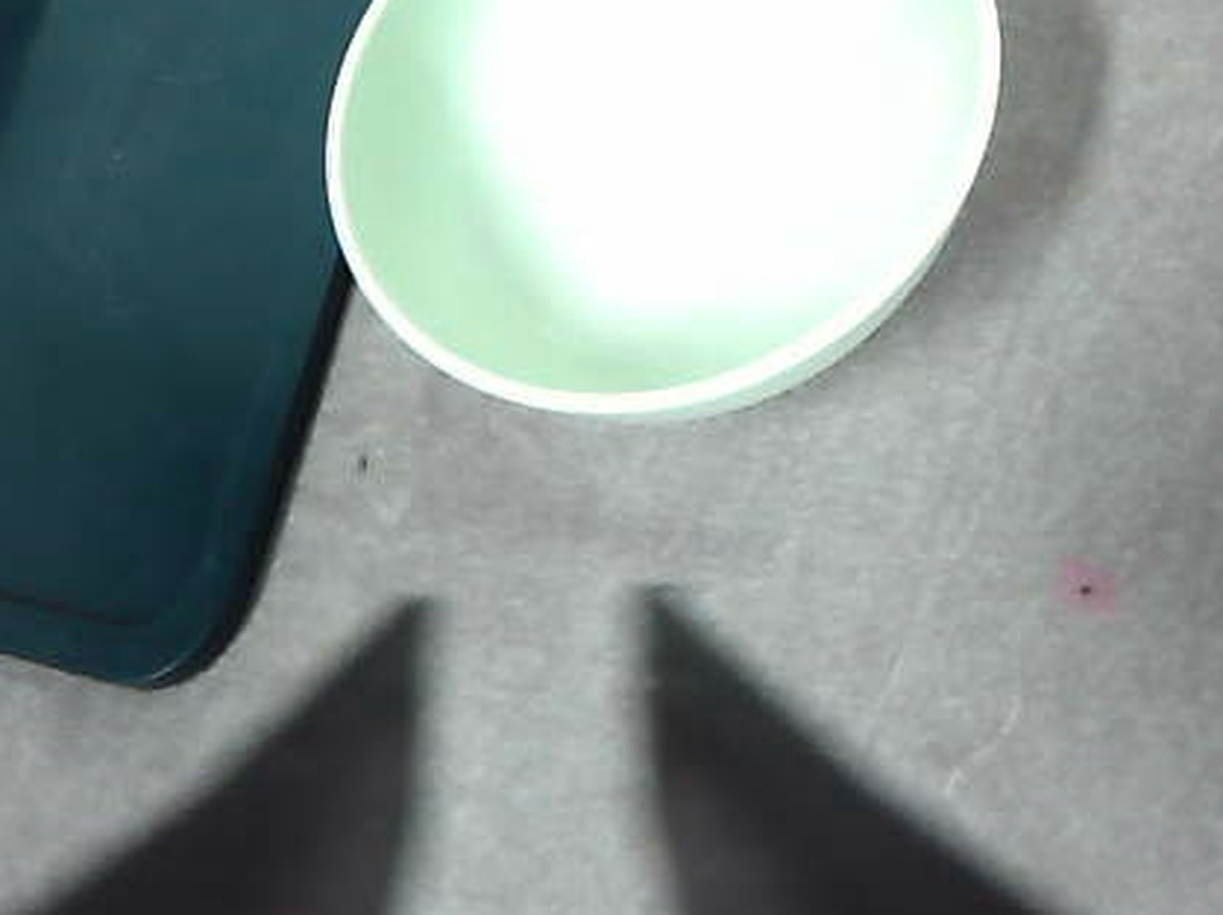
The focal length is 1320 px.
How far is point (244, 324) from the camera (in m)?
0.335
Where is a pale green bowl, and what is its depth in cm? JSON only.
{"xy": [664, 112], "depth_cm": 32.8}
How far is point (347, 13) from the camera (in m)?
0.364
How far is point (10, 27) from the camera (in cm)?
40.1
